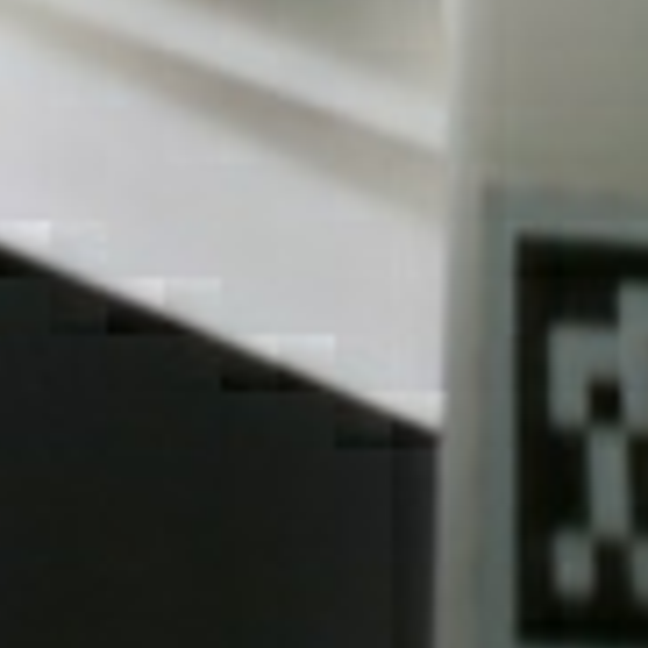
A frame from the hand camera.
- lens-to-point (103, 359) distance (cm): 19.5
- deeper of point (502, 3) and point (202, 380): point (202, 380)
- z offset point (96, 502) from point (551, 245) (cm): 13.3
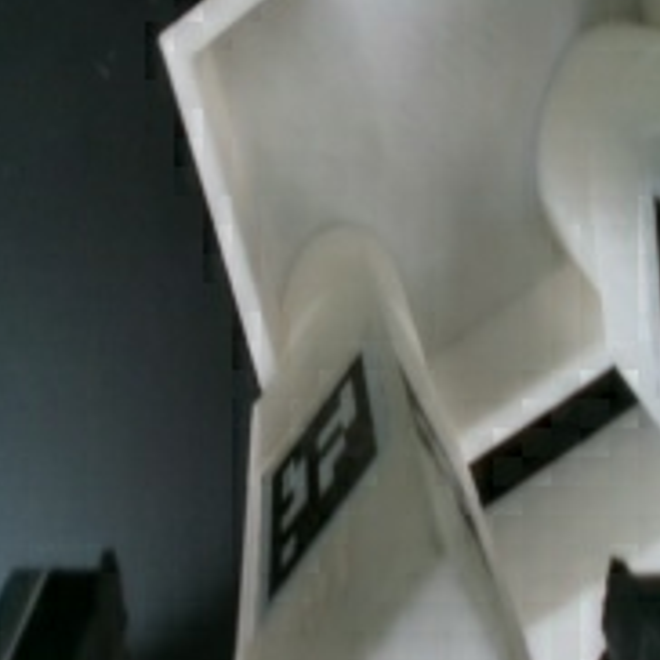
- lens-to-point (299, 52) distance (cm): 13.3
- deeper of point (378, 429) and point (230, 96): point (230, 96)
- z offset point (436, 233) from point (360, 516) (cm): 7.0
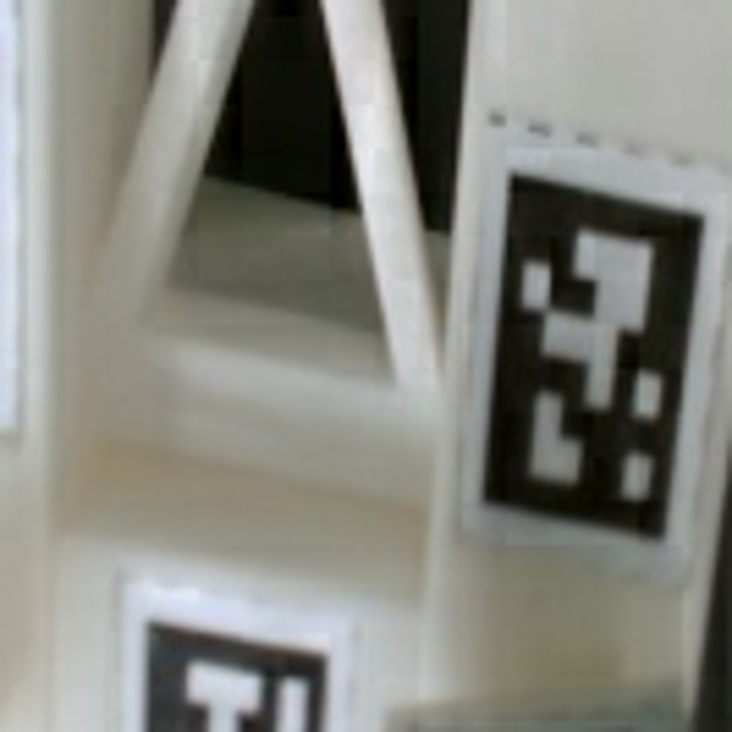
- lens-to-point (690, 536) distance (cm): 8.6
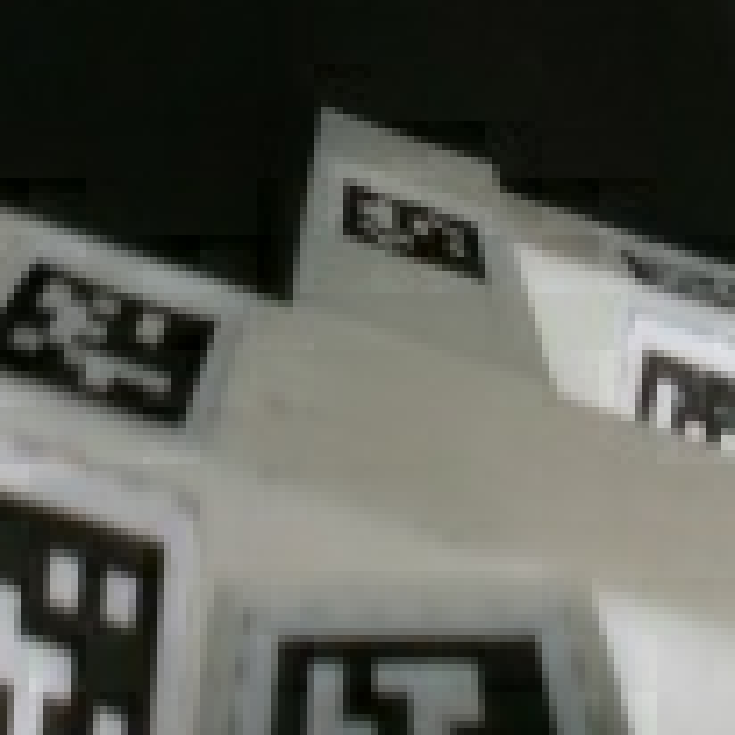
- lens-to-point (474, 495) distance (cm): 10.5
